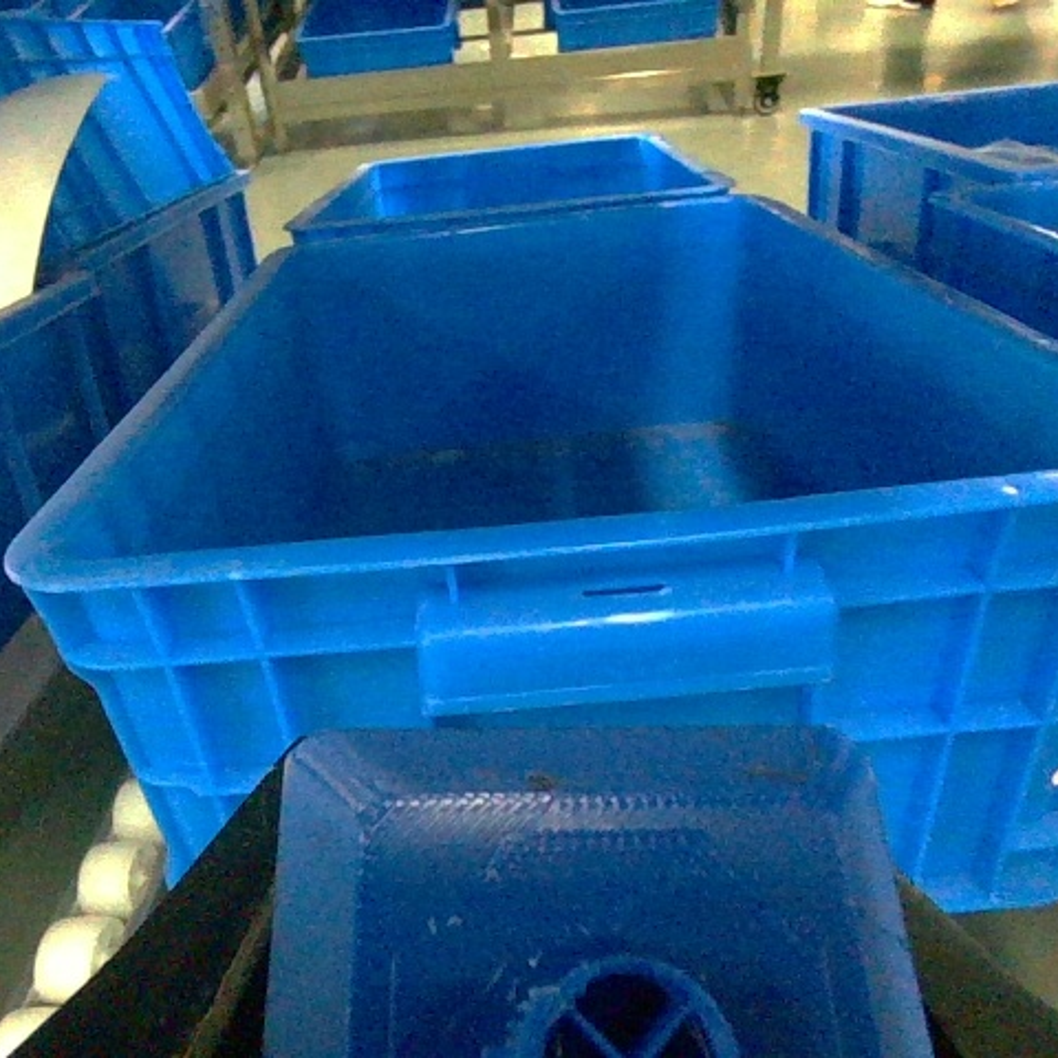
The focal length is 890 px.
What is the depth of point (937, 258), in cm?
53.8
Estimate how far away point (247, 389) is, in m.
0.44
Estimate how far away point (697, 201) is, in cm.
57.4
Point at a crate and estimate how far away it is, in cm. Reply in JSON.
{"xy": [437, 192], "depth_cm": 97.5}
